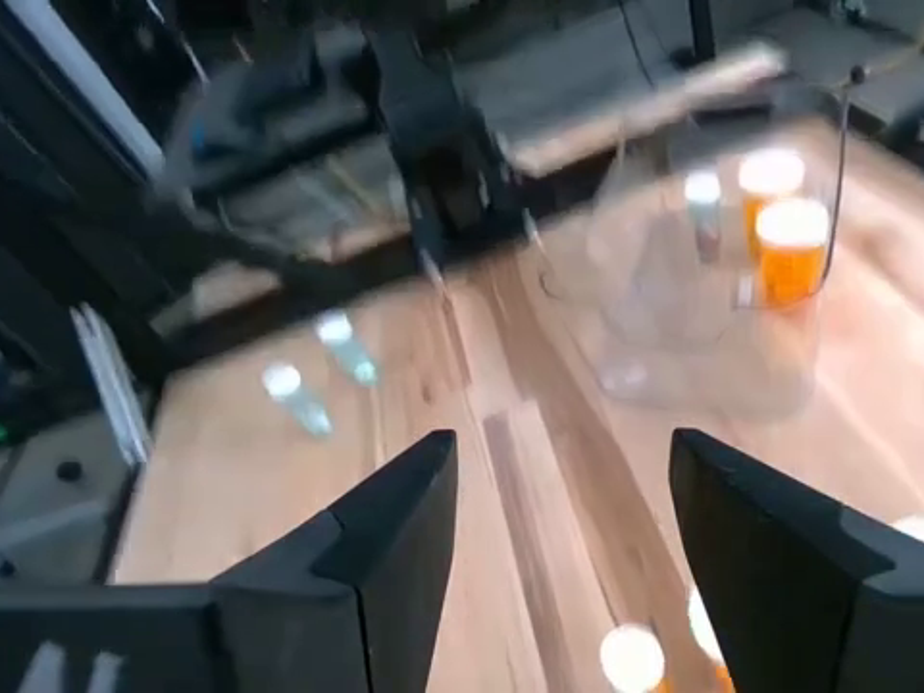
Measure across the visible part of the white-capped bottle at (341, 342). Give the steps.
Real size ≈ 7.4 cm
Opposite edges: (324, 314), (368, 386)
Apparent size = √((368 − 324)² + (386 − 314)²) = 84 px
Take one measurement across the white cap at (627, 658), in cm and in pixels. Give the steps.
Real size ≈ 2.7 cm
Opposite edges: (601, 658), (665, 658)
Apparent size = 665 − 601 = 64 px
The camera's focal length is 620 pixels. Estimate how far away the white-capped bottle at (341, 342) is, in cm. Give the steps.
Distance = focal length × real size ÷ apparent size = 620 × 7.4 ÷ 84 = 54.6 cm
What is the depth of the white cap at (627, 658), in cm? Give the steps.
Distance = focal length × real size ÷ apparent size = 620 × 2.7 ÷ 64 = 26.2 cm
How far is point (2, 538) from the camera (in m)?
1.623
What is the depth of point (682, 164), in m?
0.548
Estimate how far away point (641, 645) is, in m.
0.267
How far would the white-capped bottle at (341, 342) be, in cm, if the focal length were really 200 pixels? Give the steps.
Distance = focal length × real size ÷ apparent size = 200 × 7.4 ÷ 84 = 17.6 cm
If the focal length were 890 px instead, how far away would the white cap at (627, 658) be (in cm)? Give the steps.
Distance = focal length × real size ÷ apparent size = 890 × 2.7 ÷ 64 = 37.5 cm
